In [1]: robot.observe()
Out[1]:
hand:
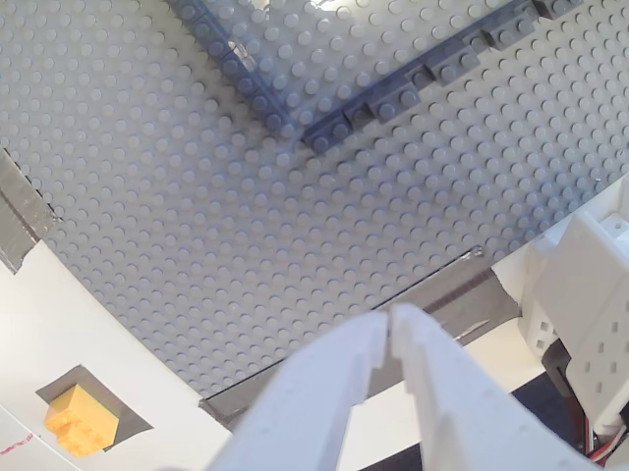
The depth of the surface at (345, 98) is 19 centimeters.
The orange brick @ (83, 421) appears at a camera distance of 23 centimeters.
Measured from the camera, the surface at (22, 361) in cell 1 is 23 centimeters away.
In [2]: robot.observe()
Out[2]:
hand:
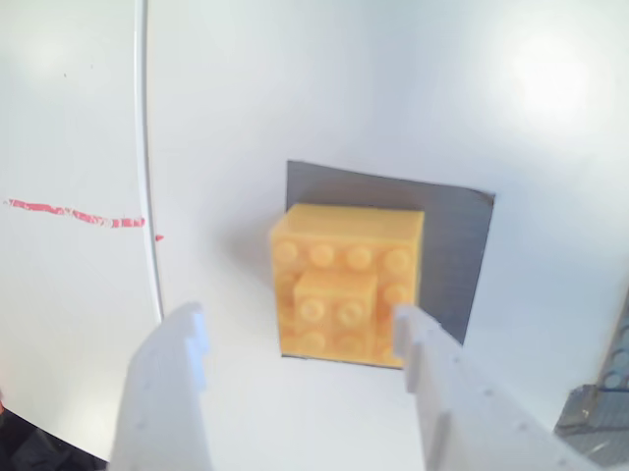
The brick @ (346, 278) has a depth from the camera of 12 centimeters.
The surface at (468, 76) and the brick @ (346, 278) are 5 centimeters apart.
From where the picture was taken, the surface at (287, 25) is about 12 centimeters away.
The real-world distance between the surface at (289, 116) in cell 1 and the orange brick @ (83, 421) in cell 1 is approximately 19 centimeters.
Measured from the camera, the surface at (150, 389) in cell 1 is 24 centimeters away.
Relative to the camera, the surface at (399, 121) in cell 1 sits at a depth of 19 centimeters.
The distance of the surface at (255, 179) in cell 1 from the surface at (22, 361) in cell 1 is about 18 centimeters.
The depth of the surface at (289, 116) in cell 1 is 19 centimeters.
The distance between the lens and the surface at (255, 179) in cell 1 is 20 centimeters.
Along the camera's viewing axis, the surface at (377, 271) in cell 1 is 22 centimeters out.
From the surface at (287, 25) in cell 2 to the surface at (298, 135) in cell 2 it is 3 centimeters.
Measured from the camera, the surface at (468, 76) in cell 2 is 12 centimeters away.
